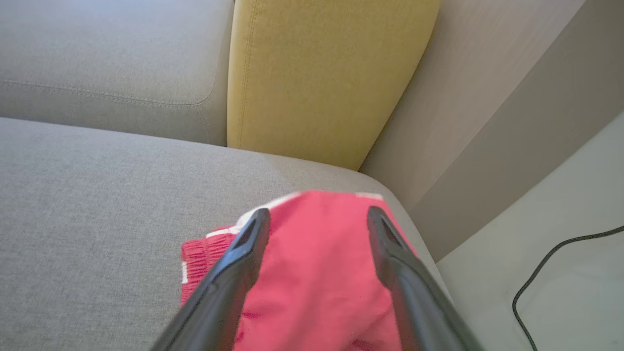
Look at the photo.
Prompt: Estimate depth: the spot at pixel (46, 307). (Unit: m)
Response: Depth: 0.157 meters.

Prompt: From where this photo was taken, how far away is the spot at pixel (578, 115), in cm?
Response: 33.3 centimeters or so.

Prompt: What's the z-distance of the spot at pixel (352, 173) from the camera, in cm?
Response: Maybe 46.1 centimeters.

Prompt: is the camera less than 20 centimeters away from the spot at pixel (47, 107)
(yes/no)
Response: no

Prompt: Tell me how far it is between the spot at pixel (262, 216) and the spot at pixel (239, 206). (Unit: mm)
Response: Roughly 196 millimeters in a straight line.

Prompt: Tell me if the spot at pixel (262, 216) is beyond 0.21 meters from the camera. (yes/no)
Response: no

